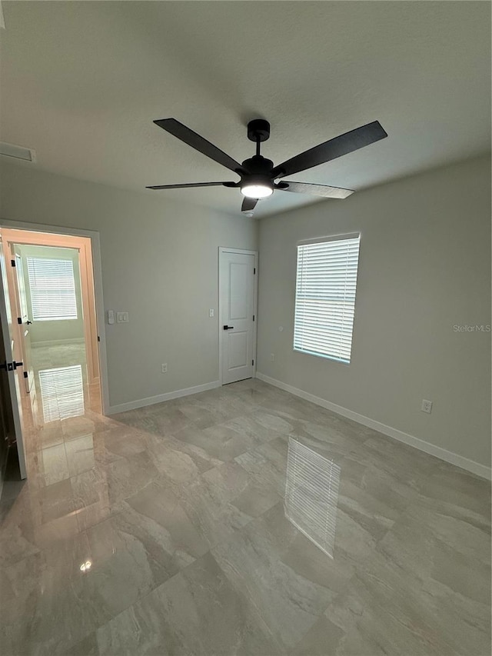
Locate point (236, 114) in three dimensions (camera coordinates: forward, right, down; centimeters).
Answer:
(172, -6, -135)

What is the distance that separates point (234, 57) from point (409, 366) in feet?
9.33

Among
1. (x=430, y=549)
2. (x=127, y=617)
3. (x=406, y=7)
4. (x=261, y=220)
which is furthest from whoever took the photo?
(x=261, y=220)

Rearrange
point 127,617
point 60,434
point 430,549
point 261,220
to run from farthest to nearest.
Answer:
point 261,220 → point 60,434 → point 430,549 → point 127,617

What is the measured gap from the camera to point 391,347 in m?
2.92

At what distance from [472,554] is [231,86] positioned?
3085 mm

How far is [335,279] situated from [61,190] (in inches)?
125

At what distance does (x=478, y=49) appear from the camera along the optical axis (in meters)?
1.23

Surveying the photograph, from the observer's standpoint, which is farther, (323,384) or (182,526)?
(323,384)

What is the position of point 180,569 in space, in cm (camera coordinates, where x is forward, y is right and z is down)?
(154, -37, 137)

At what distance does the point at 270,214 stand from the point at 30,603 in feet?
14.4

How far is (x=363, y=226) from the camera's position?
305 cm

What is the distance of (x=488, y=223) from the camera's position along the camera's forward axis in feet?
7.28

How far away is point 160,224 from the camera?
3.44m

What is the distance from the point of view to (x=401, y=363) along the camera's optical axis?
2846mm

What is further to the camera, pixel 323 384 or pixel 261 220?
pixel 261 220

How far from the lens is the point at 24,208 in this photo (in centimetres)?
260

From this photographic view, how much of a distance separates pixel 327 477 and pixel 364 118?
2.69 meters

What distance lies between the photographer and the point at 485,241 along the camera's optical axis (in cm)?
225

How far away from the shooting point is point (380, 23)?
1119 millimetres

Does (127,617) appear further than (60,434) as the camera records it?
No

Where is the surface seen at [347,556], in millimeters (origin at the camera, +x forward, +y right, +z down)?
(1634, 610, 1377)

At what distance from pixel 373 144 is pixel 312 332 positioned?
2.25m
